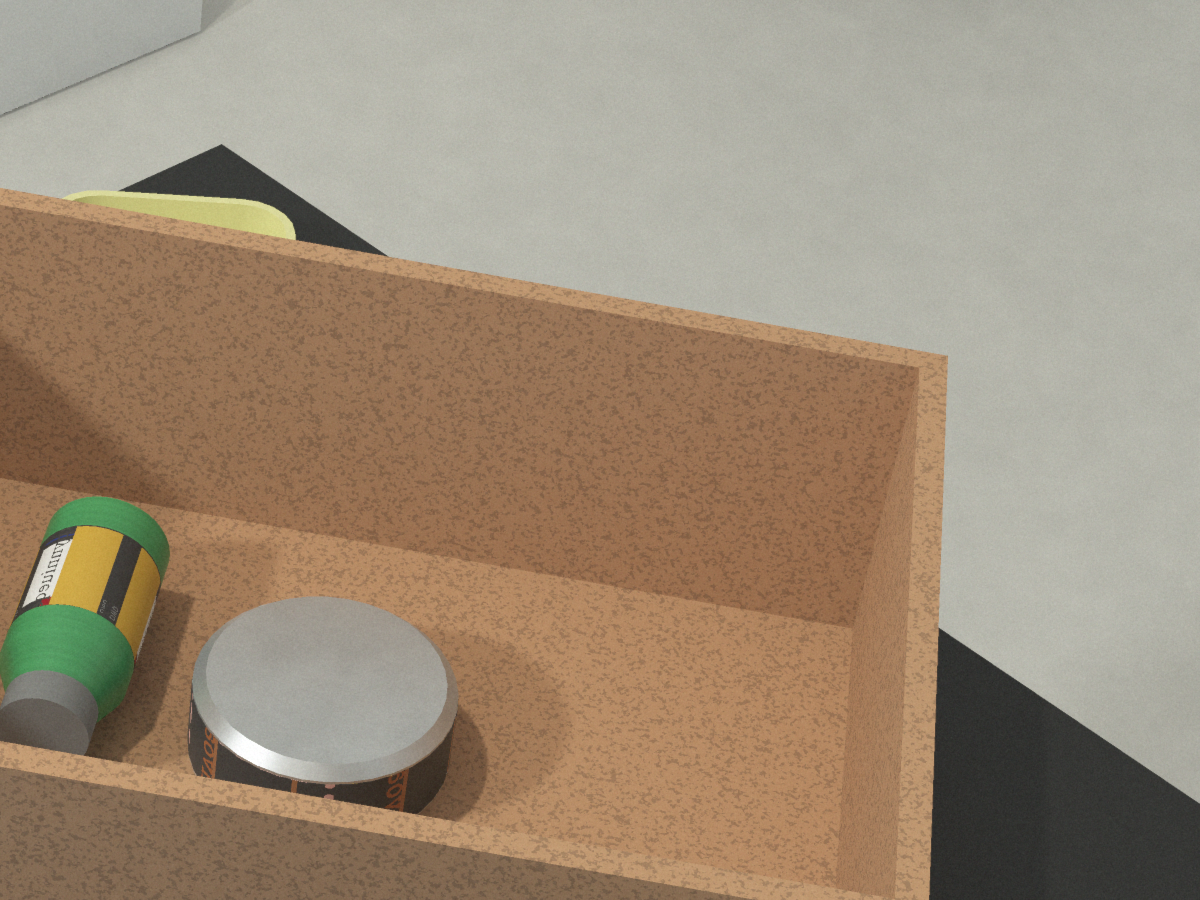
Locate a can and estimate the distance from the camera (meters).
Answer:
[324, 704], 1.010 meters

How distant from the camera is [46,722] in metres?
0.999

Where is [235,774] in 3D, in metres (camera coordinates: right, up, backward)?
(-0.114, -0.101, -0.999)

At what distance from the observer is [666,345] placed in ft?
3.474

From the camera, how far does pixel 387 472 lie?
1105 millimetres

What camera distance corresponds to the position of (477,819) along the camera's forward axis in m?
1.029

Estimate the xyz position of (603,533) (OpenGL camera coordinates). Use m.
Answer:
(0.001, -0.029, -1.112)

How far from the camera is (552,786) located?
104.5 cm

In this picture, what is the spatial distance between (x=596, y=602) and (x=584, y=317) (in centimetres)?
11.6

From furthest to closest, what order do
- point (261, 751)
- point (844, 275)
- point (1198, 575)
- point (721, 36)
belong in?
point (721, 36), point (844, 275), point (1198, 575), point (261, 751)

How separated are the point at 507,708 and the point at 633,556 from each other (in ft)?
0.262

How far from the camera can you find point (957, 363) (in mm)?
2399

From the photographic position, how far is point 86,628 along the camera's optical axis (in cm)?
101.3

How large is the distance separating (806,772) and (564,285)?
1.362 metres

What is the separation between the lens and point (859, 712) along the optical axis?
3.445ft

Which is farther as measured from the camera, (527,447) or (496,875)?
(527,447)

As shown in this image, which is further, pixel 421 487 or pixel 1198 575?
pixel 1198 575

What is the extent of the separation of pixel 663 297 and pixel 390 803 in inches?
56.26
